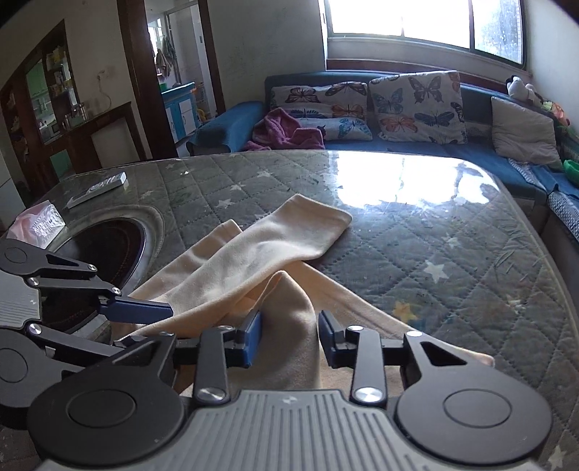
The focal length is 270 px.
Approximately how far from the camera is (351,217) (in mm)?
286

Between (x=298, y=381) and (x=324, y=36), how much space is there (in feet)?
6.76

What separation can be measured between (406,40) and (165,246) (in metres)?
2.57

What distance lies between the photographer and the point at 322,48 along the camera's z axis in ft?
4.67

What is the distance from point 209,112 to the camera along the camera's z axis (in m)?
3.67

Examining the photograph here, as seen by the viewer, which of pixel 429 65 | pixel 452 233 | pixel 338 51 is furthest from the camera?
pixel 338 51

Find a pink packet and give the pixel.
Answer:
(37, 221)

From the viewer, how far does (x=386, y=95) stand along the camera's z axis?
1.35 m

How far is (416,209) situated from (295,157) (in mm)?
233

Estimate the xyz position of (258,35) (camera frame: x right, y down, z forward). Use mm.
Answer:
(-217, -1479, 1401)

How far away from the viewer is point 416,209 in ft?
0.99

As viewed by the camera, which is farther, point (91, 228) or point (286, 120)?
point (286, 120)

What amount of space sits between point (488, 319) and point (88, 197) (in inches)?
27.14

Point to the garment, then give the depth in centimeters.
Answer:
(261, 253), 24.3 centimeters

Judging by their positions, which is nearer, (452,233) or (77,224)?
(452,233)

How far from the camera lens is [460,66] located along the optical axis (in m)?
1.60

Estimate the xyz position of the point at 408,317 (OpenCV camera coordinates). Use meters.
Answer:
(0.094, 0.052, 0.196)

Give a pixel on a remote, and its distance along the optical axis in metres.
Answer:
(97, 188), 0.457 metres

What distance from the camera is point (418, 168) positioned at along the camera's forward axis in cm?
38.3

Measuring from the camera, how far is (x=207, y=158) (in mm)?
505
